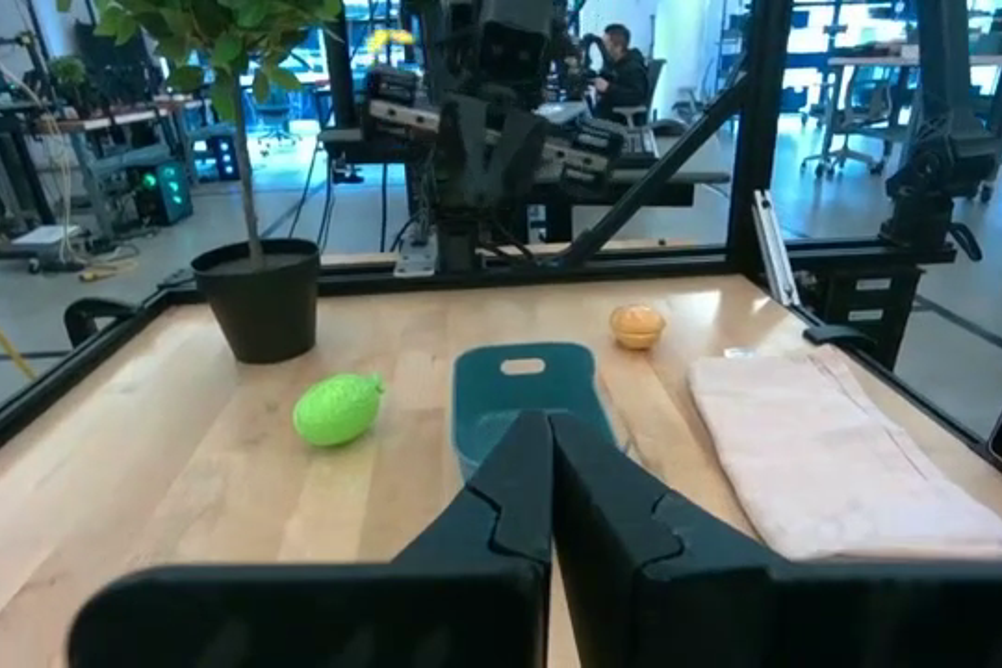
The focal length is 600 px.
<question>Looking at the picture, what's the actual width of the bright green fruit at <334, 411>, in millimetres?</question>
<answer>61 millimetres.</answer>
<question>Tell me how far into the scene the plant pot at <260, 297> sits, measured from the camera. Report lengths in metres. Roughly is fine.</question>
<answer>0.55 metres.</answer>
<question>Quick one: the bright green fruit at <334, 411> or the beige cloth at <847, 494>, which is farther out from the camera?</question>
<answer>The bright green fruit.</answer>
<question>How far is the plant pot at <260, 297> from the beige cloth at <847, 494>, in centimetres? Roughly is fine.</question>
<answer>49 centimetres.</answer>
